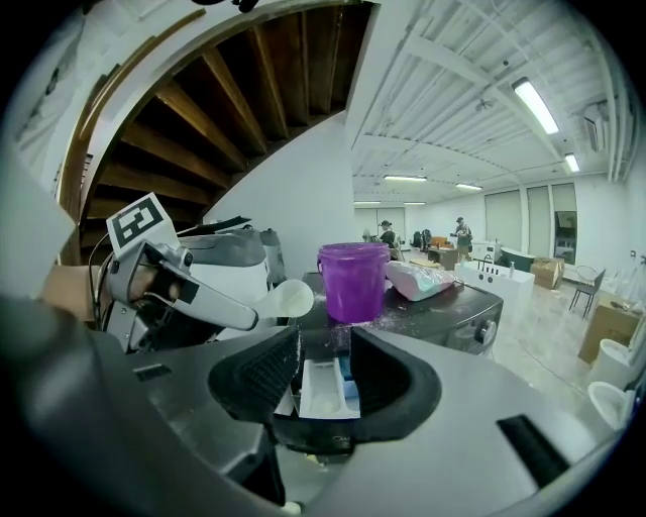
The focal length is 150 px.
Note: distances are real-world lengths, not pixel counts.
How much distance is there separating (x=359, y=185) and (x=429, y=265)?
8.870 feet

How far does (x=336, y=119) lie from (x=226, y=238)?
6.247ft

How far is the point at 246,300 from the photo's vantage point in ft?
1.423

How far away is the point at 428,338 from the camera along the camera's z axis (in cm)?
24.0

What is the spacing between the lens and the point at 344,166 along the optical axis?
1599 millimetres

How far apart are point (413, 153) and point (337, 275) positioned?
3.237 m

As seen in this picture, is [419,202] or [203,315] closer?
[203,315]

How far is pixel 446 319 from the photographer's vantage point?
0.891 feet

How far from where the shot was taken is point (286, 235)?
1632 millimetres

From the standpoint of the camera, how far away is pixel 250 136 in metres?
1.071

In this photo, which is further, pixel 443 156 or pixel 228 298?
pixel 443 156

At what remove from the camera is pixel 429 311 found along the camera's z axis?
31.9cm

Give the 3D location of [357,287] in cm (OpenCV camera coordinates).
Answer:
(6.8, 6.8, 30.0)

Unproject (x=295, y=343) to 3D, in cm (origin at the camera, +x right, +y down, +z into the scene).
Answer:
(-1.9, 6.1, 9.3)

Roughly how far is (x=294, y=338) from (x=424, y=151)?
11.416 feet

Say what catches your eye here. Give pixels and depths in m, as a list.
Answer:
- white drawer [326,389]: 0.241 m
- scoop [285,298]: 0.172 m

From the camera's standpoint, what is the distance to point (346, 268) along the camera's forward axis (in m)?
0.293

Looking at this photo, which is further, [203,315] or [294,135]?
[294,135]
